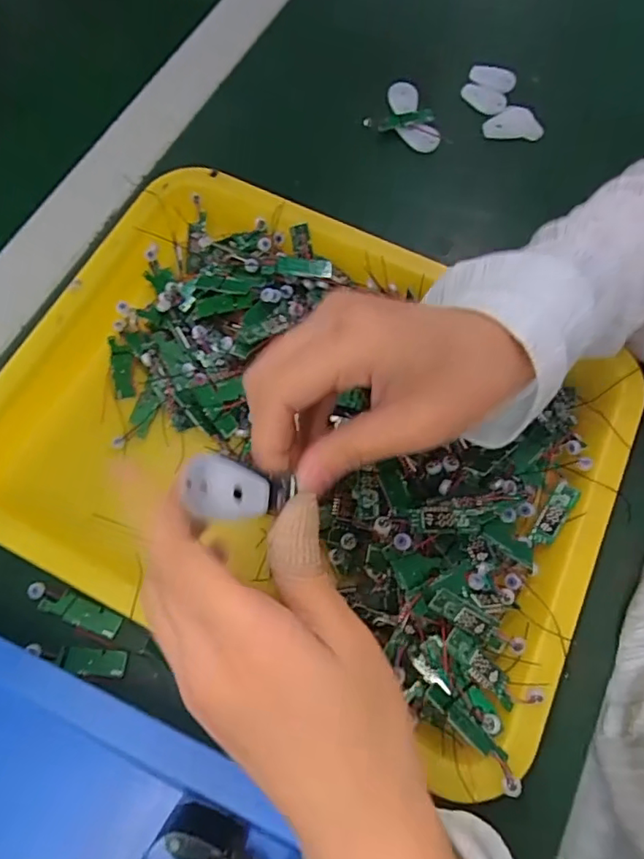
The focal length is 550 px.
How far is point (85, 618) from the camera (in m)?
0.290
